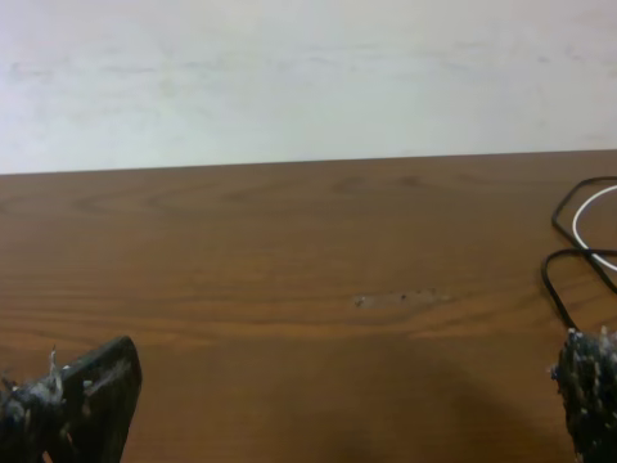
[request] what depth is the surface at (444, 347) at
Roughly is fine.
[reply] 30cm
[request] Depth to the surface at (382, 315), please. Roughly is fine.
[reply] 34cm
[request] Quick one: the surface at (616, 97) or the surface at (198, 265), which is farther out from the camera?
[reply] the surface at (616, 97)
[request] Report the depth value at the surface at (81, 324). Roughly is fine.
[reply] 36cm
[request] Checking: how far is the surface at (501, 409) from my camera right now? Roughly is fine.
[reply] 26cm
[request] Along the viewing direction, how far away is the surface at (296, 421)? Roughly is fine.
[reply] 27cm
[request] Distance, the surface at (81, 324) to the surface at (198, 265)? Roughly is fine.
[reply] 11cm
